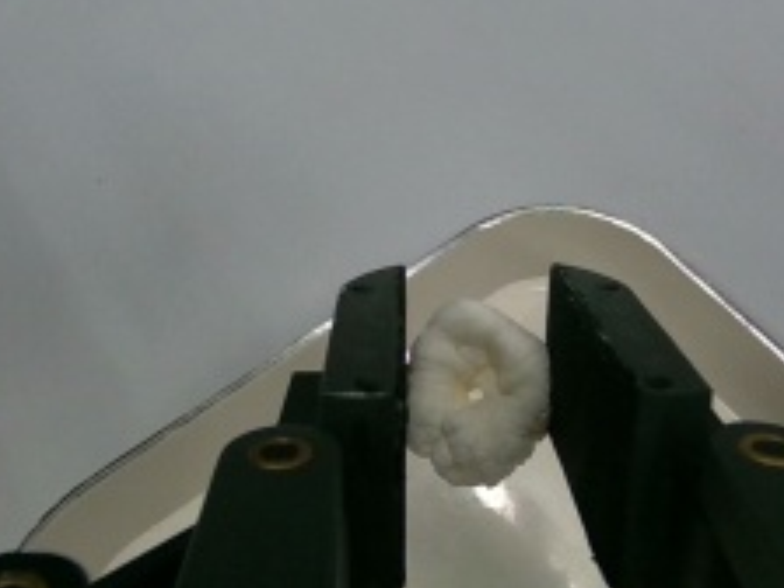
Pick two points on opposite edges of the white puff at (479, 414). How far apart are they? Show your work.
Real size ≈ 2.0 cm
Edge pixels: (479, 302), (479, 481)
Size in the image = 481 - 302 = 179 px
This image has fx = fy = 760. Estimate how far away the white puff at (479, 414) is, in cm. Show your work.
Distance = focal length * real size / size in the image = 760 * 2.0 / 179 = 8.5 cm
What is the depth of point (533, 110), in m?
0.205
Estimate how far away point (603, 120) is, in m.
0.201
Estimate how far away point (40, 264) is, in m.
0.192
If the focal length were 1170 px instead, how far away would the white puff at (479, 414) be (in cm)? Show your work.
Distance = focal length * real size / size in the image = 1170 * 2.0 / 179 = 13.1 cm
